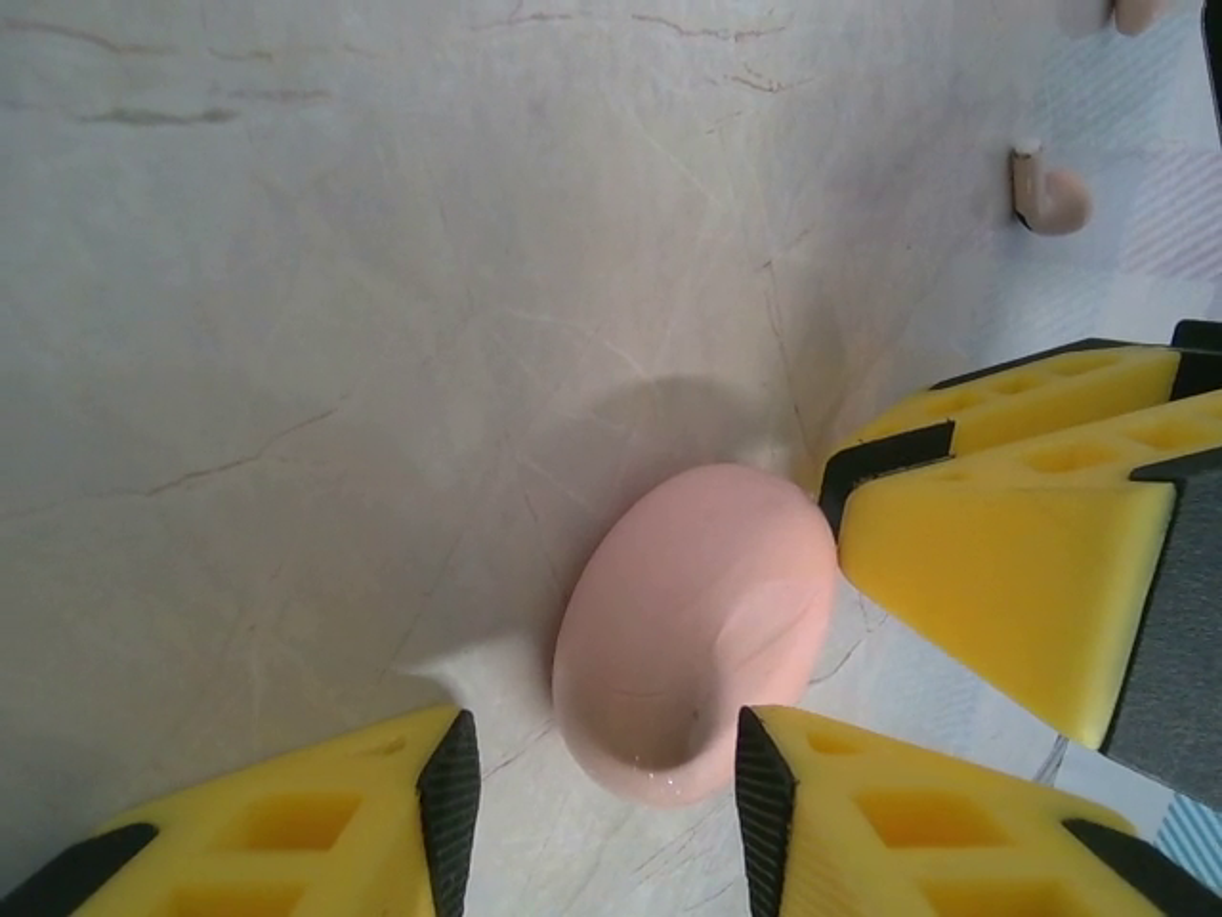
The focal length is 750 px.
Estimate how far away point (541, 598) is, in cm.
9.7
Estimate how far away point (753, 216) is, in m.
0.10
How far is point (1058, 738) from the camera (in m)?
0.57
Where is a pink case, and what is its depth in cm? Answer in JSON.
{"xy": [697, 640], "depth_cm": 9.0}
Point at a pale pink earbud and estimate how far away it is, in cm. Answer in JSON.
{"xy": [1049, 191], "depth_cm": 17.4}
